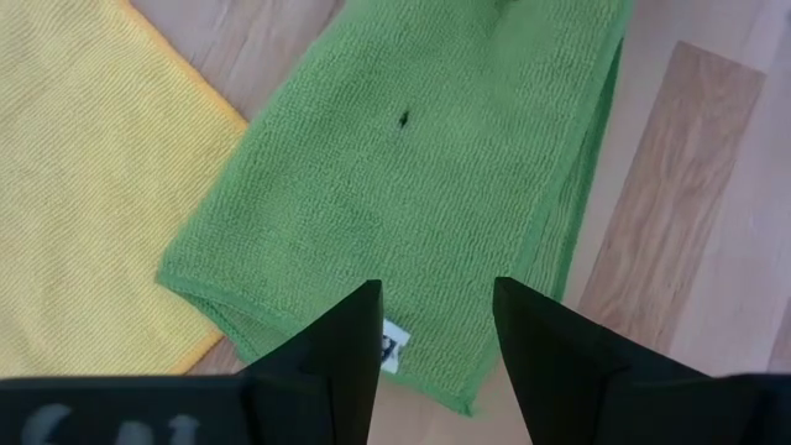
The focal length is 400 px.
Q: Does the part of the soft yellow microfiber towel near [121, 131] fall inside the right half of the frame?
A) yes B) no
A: B) no
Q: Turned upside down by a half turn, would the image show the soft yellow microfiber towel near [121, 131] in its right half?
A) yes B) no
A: A) yes
